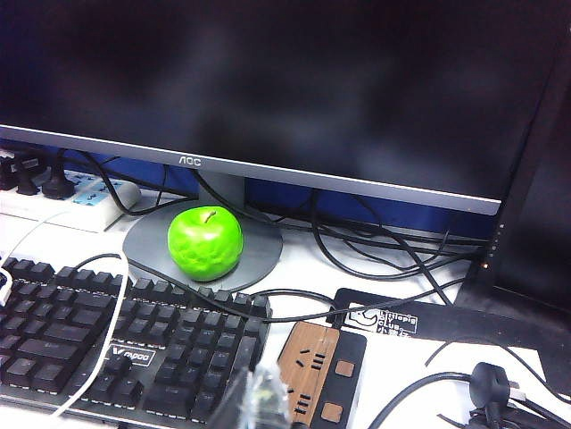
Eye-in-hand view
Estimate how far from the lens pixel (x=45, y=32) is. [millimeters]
390 millimeters
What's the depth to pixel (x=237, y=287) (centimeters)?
45.3 centimeters
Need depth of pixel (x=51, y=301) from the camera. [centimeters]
38.0 centimeters
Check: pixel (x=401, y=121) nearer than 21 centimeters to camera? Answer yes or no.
no
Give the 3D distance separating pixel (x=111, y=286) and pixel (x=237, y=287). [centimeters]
12.8 centimeters
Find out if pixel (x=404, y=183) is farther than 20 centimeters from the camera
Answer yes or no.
yes
